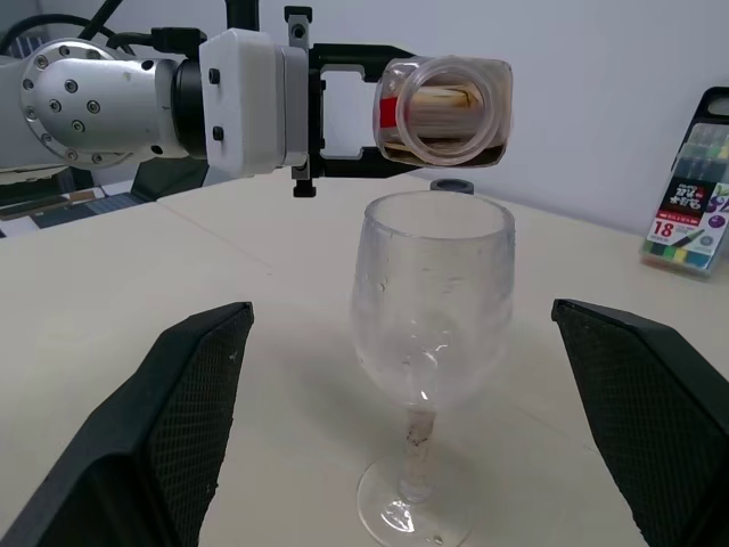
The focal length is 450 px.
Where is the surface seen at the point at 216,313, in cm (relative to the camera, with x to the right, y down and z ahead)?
(-2.9, 0.8, 9.1)

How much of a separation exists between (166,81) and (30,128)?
0.233 ft

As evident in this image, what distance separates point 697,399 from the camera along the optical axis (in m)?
0.062

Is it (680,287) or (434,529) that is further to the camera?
(680,287)

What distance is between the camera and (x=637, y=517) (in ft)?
0.239

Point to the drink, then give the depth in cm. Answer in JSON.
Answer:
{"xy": [445, 115], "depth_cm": 17.2}

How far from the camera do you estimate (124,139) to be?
8.76 inches

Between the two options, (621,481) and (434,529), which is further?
(434,529)

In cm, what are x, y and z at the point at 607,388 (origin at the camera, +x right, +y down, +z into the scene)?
(4.6, 2.1, 8.2)

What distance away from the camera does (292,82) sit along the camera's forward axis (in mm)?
188

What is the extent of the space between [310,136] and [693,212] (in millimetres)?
492

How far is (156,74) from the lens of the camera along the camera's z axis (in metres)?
0.211

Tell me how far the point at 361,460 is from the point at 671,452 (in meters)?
0.249

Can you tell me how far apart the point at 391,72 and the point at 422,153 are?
0.034m

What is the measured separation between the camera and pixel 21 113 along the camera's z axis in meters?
0.212

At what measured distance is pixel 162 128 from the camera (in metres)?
0.220

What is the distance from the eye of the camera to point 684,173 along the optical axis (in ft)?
1.684
